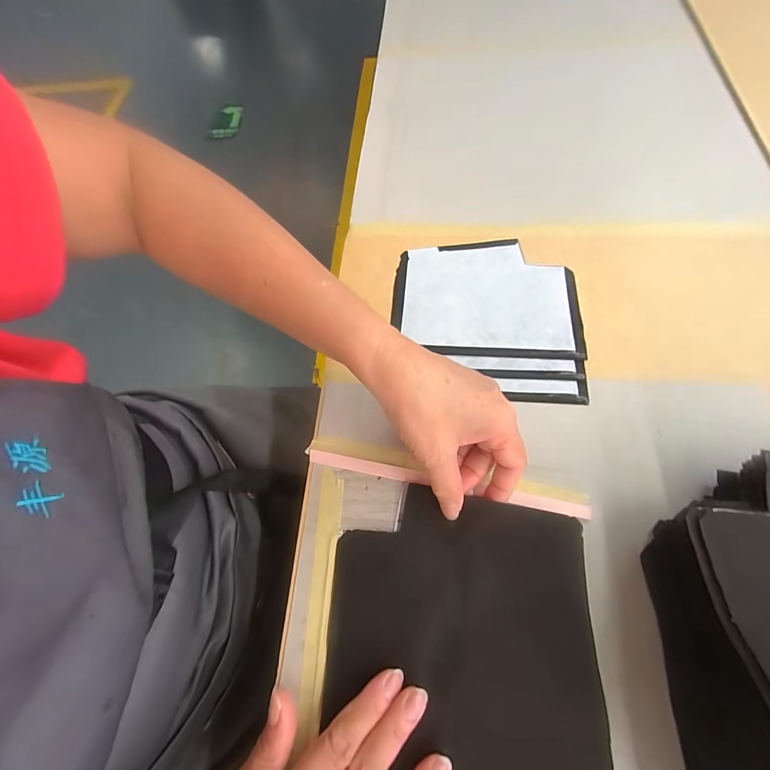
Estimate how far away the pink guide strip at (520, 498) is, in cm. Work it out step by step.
Edges: (308, 450), (591, 509)
Actual size ~ 22.4 cm
Size in the image = sqrt((591 - 308)**2 + (509 - 450)**2) = 289 px
Focal length ~ 370 px
Depth = focal length * actual size / size in the image = 370 * 22.4 / 289 = 28.7 cm
